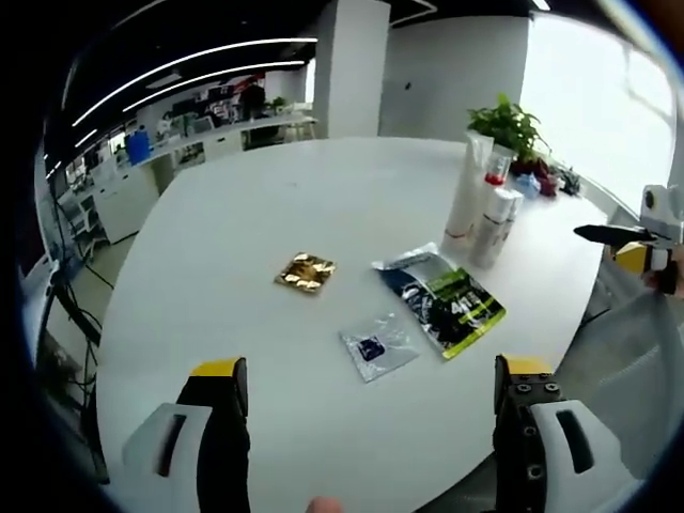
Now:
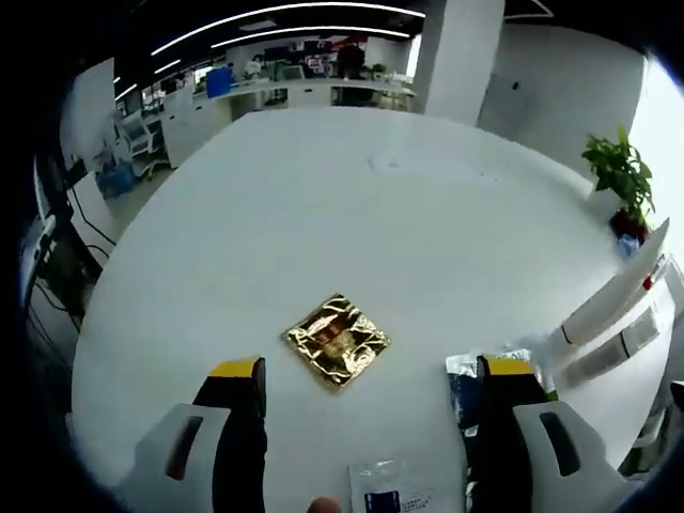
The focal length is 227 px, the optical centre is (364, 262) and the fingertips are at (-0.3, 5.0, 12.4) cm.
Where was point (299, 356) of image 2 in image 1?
[286, 285]
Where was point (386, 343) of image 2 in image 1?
[335, 266]
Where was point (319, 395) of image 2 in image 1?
[302, 300]
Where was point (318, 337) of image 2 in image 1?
[295, 272]
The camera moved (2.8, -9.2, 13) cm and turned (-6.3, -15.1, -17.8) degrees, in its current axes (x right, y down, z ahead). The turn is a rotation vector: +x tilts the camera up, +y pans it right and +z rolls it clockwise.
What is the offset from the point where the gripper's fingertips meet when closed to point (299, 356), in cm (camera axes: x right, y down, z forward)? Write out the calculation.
Same point in image 1: (286, 285)
Lens distortion: too large to triangulate
Depth by eye ≈ 15.7 cm
Right of the camera ≈ -4.9 cm
Down from the camera ≈ 7.1 cm
Offset = (right, down, depth) − fingertips = (-4.9, 7.1, 15.7) − (-0.3, 5.0, 12.4) = (-4.6, 2.1, 3.3) cm
Would closing now pinch that exact spot? no
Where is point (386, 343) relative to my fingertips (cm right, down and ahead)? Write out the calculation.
Same point in image 1: (335, 266)
Lens distortion: small
Corrected for the turn = (335, 266) rotated by (6.3, 15.1, 17.8) degrees = (398, 241)
Shift in y = 241 − 343 = -102 px
Pixels from centre = 241 − 262 = -21 px
Depth = (focal length × move down − pixels from centre × move ahead) / shift = (227 × (-9.2) − (-21) × 13) / (-102) = (-2088.4 − (-273)) / (-102) = -1815.4 / (-102) = 17.8 cm
Right of the camera ≈ 1.8 cm
Down from the camera ≈ 6.7 cm
Offset = (right, down, depth) − fingertips = (1.8, 6.7, 17.8) − (-0.3, 5.0, 12.4) = (2.1, 1.7, 5.4) cm
Would closing now pinch that exact spot? no
